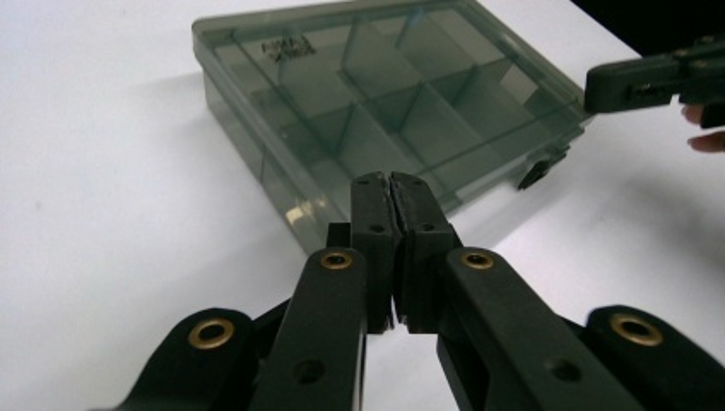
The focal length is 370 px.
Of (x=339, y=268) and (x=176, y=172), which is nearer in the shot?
(x=339, y=268)

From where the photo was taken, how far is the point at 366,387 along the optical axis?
0.15 metres

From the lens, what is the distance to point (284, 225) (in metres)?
0.18

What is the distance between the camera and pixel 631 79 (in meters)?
0.20

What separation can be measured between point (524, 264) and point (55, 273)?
22.0cm

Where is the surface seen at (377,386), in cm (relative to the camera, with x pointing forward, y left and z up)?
(15.2, -0.6, -7.4)

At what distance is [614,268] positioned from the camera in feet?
0.75

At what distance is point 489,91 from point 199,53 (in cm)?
16.3

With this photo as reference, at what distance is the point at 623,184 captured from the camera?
0.914 ft

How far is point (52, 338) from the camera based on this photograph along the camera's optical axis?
13.0 cm

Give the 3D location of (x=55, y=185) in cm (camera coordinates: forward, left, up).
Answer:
(15.8, 13.2, 0.9)

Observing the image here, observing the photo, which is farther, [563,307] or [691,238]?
[691,238]

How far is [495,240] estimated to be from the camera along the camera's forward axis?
212 millimetres

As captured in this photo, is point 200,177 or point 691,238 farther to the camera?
point 691,238

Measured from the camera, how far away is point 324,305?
0.06 metres

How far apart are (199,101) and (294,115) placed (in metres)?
0.08

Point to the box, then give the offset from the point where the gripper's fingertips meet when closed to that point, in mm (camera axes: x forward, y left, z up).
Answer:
(385, 95), offset (76, -2, 58)
